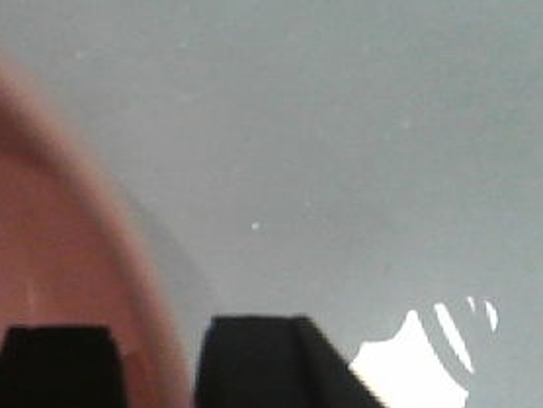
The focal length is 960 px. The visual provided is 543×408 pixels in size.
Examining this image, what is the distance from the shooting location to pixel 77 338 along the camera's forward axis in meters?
0.107

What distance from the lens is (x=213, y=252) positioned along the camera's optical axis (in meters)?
0.159

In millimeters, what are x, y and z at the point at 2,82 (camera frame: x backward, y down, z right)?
(-148, -19, -42)

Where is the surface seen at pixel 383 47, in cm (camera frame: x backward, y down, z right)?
(-15.3, -2.4, 1.7)

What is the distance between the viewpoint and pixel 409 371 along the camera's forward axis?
16.4 centimetres

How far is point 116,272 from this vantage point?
153mm

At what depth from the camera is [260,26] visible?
5.95 inches

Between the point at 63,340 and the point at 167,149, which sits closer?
the point at 63,340

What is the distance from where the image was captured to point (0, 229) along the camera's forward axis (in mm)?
147

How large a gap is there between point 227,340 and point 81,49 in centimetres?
6.3

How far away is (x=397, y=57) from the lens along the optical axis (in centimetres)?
15.3

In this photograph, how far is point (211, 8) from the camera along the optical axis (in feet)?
0.494

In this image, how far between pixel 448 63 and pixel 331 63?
1.8 centimetres

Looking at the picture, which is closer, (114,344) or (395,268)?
(114,344)

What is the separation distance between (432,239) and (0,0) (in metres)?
0.079

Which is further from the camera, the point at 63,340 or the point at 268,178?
the point at 268,178

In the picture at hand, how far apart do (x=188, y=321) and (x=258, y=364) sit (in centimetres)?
5.6

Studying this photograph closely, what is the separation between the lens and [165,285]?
6.23 inches

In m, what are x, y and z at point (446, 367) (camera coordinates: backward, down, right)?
(-0.165, 0.026, 0.028)

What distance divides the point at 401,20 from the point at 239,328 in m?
0.063
